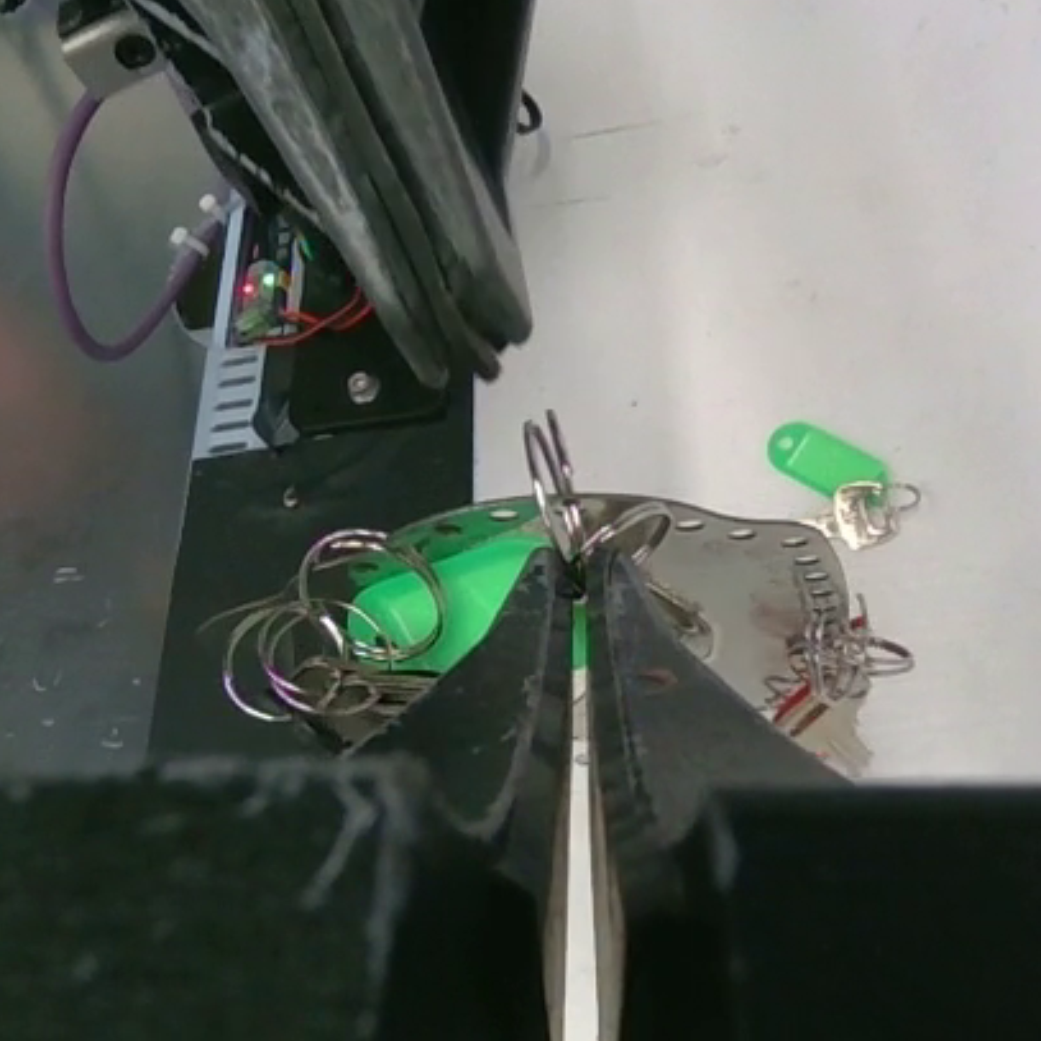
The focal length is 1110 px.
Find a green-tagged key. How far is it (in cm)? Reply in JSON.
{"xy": [804, 448], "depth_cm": 42.2}
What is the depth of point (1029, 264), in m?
0.45
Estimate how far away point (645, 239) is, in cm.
49.1
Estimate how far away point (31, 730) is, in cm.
43.0
